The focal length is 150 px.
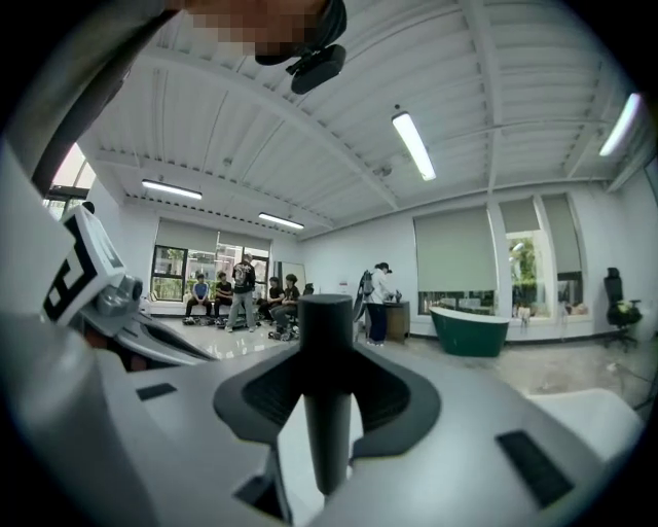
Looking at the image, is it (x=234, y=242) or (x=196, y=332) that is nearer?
(x=196, y=332)

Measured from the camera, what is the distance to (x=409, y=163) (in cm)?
205.7

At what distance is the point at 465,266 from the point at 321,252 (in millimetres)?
3880

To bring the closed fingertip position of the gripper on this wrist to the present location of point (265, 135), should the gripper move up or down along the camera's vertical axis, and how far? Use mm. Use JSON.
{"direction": "up", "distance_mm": 1753}

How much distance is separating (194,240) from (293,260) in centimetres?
316.6

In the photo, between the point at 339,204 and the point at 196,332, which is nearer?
the point at 196,332

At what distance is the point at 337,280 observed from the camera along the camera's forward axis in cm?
442.2

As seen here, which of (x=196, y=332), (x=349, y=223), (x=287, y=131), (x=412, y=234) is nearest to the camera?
(x=287, y=131)

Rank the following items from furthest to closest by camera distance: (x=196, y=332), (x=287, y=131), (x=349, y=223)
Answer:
(x=349, y=223) > (x=196, y=332) > (x=287, y=131)

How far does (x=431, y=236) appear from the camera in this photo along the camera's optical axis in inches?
116.10

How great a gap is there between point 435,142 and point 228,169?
3177 millimetres

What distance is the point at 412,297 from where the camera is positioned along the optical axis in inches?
119.46

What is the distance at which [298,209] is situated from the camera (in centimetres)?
357.3

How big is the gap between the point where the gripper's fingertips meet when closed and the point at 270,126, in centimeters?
235.1

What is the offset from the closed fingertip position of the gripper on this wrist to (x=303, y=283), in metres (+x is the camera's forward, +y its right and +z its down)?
(5.213, -0.961, 0.598)

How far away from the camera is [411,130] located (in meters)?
1.187

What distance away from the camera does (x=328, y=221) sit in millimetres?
4294

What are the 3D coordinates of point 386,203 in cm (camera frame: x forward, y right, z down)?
(335.4, 126.2, -142.9)

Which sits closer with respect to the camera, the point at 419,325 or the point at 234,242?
the point at 419,325

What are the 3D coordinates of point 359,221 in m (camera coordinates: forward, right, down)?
(3.884, 0.714, -1.110)

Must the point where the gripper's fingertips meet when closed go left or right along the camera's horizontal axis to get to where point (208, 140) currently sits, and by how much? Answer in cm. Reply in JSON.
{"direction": "left", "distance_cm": 171.4}

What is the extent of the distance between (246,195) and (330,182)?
167.1 centimetres

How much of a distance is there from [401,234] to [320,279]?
275.4 centimetres

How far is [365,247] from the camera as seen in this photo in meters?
3.951

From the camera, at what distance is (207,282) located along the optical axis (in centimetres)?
369.0

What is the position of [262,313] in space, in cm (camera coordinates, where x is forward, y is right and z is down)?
(407.7, -195.1, 137.4)

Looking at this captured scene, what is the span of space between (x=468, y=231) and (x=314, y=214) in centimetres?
354.4
